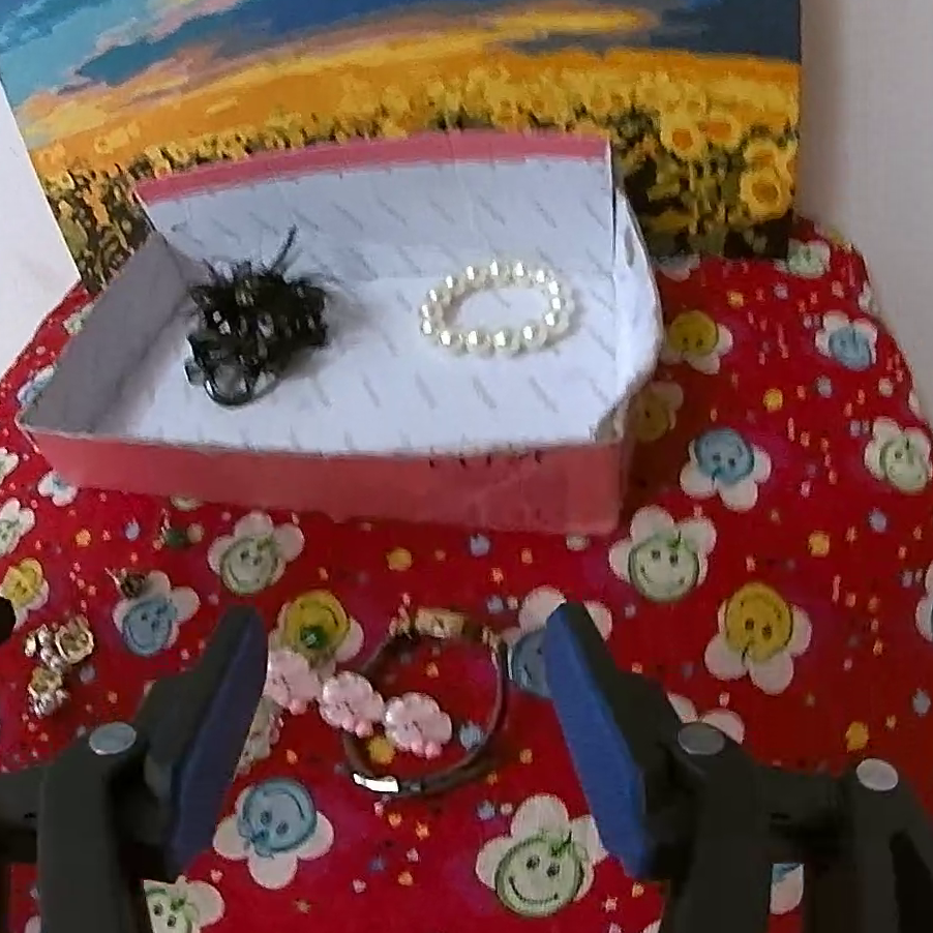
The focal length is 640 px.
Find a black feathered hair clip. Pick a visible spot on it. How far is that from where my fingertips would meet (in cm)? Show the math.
Where the fingertips would meet: pixel (407, 630), depth ≈ 12.9 cm
Black feathered hair clip: pixel (259, 319), depth ≈ 30.0 cm
Forward = object depth - fingertip depth = 30.0 - 12.9 = 17.1 cm
Right of the fingertips ≈ -7.1 cm
Down from the fingertips ≈ -10.4 cm
Distance = √(forward² + right² + down²) = √(17.1² + (-7.1)² + (-10.4)²) = 21.2 cm
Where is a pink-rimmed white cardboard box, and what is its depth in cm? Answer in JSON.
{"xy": [380, 422], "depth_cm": 28.4}
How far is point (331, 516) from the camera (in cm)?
25.7
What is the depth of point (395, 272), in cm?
35.3
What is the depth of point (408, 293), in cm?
34.1
